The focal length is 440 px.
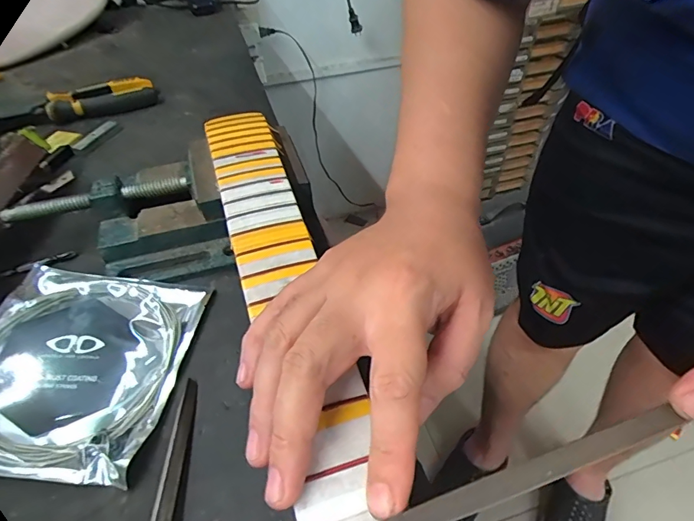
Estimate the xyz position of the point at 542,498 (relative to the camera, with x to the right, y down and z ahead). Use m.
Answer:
(0.400, 0.486, 0.904)

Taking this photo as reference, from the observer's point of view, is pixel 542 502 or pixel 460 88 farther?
pixel 542 502

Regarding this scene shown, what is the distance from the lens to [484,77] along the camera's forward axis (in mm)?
339

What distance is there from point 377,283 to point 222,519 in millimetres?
158

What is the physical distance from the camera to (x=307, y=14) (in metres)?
1.176

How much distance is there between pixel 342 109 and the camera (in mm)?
1331

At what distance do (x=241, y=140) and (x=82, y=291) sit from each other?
17.6 centimetres

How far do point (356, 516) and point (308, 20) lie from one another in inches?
49.13

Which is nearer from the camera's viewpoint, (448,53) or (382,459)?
(382,459)

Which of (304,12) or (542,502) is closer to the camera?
(542,502)

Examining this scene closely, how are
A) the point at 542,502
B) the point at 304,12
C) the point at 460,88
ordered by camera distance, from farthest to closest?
the point at 304,12 → the point at 542,502 → the point at 460,88

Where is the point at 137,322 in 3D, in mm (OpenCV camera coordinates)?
(-155, 45, 326)

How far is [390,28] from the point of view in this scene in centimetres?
119.0

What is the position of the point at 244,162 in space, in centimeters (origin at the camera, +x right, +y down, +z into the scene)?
(-8.4, -8.0, 36.4)

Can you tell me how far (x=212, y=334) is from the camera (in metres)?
0.324

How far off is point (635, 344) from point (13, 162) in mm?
876

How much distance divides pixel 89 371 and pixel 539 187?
521 millimetres

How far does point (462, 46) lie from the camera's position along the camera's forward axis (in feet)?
1.100

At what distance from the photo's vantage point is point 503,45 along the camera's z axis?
1.148 feet

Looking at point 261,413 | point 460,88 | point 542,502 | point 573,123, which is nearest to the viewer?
point 261,413

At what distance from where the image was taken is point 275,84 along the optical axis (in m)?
1.139

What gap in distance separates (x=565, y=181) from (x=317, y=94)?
83.3cm

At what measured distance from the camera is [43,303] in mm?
328
